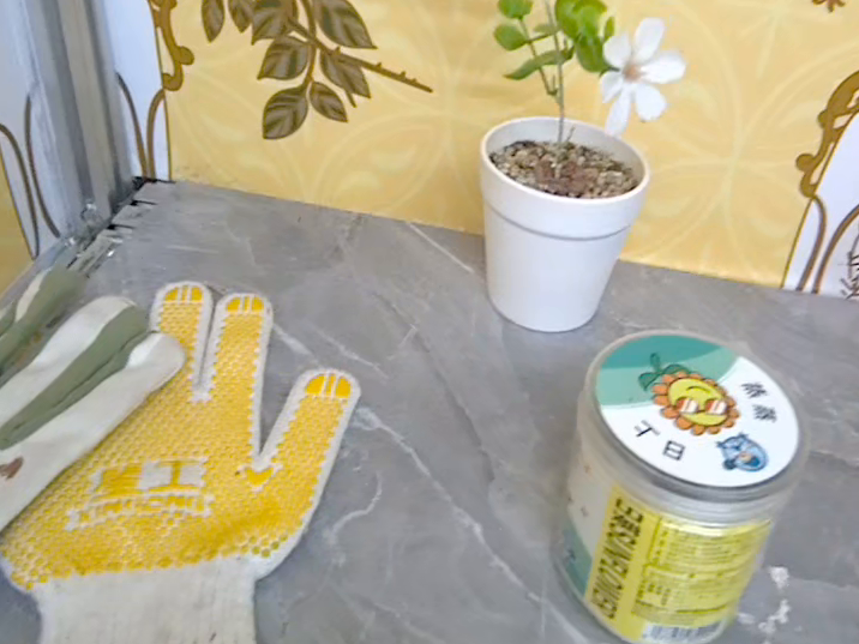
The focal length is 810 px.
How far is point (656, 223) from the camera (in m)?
0.53
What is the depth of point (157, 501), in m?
0.31
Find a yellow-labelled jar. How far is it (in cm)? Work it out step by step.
Position in the image: (686, 461)
Endpoints: (604, 626), (726, 346)
Size in the image = sqrt((726 - 604)^2 + (626 - 346)^2) = 305 px
True size: about 10.9 cm
Distance = focal length * true size / size in the image = 810 * 10.9 / 305 = 28.9 cm
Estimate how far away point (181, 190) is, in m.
0.51
